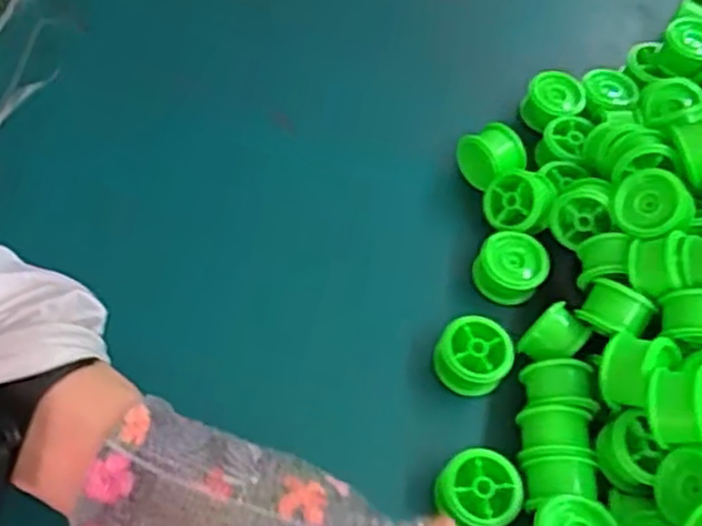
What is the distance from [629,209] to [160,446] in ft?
0.82

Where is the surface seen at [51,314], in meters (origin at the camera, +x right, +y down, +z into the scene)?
(-0.120, 0.021, 0.316)

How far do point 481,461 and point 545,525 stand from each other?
0.129ft

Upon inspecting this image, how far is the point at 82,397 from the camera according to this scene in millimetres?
300

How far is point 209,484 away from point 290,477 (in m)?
0.03

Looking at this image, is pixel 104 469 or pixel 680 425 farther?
pixel 680 425

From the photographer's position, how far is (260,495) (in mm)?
273

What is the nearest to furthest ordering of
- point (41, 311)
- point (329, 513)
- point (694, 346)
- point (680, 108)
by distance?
point (329, 513)
point (41, 311)
point (694, 346)
point (680, 108)

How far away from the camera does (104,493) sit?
28.3 centimetres

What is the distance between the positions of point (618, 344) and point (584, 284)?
5.0 cm

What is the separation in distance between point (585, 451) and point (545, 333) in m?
0.06

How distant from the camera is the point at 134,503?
0.28 m

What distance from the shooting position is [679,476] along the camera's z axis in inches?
12.87

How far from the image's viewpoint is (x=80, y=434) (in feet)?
0.97

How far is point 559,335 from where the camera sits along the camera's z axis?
1.262 feet

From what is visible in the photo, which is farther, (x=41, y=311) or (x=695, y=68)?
(x=695, y=68)

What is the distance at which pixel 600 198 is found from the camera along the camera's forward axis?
1.309 ft

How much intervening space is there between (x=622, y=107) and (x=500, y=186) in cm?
10.3

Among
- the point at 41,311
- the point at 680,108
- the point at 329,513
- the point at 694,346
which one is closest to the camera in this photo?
the point at 329,513

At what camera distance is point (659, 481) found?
33.5 cm

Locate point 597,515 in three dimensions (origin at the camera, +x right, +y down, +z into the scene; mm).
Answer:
(101, 104, 331)

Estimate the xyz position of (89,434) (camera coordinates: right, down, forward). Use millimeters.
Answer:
(-98, 64, 297)

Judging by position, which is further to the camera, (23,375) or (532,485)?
(532,485)
